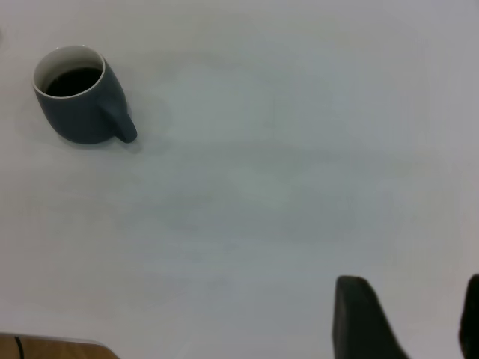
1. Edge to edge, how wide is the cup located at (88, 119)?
9.5 cm.
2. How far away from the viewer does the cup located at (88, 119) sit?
54.2 cm.
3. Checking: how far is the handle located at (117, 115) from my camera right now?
54.0 cm.
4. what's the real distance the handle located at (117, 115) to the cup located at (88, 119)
3.4 cm.
